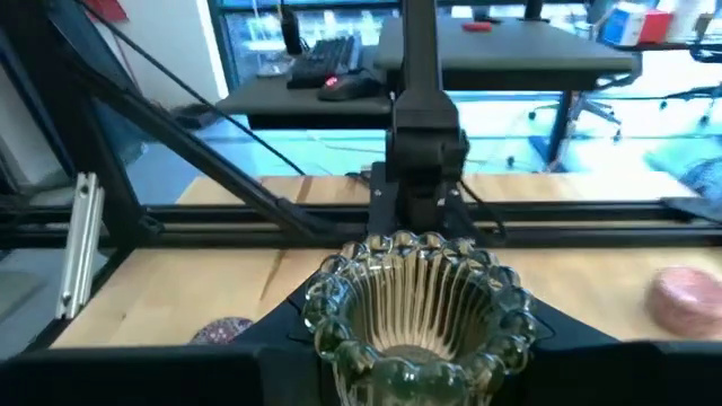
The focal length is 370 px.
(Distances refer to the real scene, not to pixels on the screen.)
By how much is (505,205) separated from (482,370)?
0.45 metres

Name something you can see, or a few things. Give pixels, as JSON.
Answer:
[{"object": "clear ribbed glass holder", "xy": [412, 299]}]

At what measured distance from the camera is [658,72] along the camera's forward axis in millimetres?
3063

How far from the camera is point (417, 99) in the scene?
14.42 inches

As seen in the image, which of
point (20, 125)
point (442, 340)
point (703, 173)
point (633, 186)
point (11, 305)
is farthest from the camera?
point (20, 125)

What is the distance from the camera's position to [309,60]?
2.885 ft

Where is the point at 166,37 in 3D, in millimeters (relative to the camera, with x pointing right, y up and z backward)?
(-1650, 1360, -2968)

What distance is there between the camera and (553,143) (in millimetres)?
2442

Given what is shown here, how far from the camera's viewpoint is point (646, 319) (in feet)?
1.13

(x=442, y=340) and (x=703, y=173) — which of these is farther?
(x=703, y=173)

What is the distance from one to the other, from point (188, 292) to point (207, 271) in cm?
3.3

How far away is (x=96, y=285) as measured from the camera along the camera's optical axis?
0.40 meters

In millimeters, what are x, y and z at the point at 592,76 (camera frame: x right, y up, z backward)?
(424, 240, -683)

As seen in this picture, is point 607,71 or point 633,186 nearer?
point 633,186

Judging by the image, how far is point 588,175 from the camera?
0.56 m

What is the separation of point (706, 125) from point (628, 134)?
28.65 inches

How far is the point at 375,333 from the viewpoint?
0.09 metres

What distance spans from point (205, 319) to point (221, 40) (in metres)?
3.32
